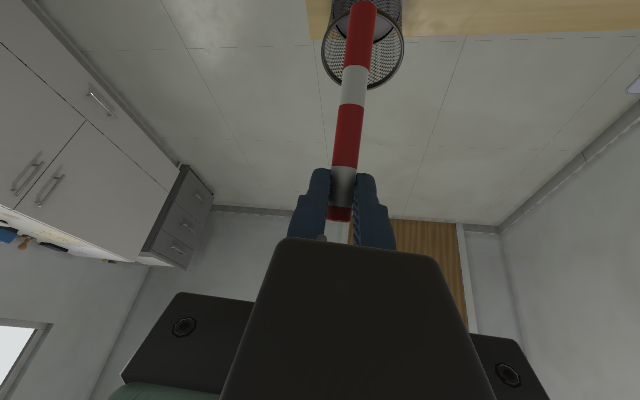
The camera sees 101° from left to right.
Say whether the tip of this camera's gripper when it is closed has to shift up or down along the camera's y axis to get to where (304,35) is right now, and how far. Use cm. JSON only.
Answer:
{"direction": "up", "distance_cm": 67.2}

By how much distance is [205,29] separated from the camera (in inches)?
44.56

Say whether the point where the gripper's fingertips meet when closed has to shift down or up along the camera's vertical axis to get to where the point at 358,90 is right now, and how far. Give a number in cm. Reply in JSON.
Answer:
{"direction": "up", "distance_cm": 5.5}

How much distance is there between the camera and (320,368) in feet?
0.100

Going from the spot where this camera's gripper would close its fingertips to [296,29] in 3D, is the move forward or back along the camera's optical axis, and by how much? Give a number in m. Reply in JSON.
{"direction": "forward", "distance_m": 0.912}

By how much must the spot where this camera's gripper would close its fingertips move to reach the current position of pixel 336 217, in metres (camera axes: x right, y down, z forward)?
(-0.004, 0.021, -0.011)

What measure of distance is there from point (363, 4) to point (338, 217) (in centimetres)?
13.0

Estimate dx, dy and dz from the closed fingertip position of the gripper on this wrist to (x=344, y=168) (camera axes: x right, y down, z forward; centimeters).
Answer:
(0.0, -0.8, -1.0)

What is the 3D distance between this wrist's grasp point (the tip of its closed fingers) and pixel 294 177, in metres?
1.874

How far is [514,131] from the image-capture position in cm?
136.6

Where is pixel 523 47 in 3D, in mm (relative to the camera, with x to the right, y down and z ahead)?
(786, -589, 1019)

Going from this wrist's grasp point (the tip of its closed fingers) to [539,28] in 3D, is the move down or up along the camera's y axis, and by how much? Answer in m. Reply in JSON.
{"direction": "up", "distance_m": 0.188}

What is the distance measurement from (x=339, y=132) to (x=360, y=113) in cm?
1.7

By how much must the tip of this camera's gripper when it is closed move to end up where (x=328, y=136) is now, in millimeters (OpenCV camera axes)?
(37, -371, 1420)

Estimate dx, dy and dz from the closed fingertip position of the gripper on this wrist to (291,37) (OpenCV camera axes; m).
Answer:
(-0.134, -0.673, 0.942)

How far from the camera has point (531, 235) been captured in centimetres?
179.9

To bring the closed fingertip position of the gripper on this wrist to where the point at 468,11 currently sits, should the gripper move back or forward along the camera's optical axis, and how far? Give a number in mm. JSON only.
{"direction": "forward", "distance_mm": 134}

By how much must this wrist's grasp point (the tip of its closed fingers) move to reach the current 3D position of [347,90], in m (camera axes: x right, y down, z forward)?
(0.003, -0.055, -0.008)

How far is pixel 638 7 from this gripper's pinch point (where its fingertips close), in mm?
390
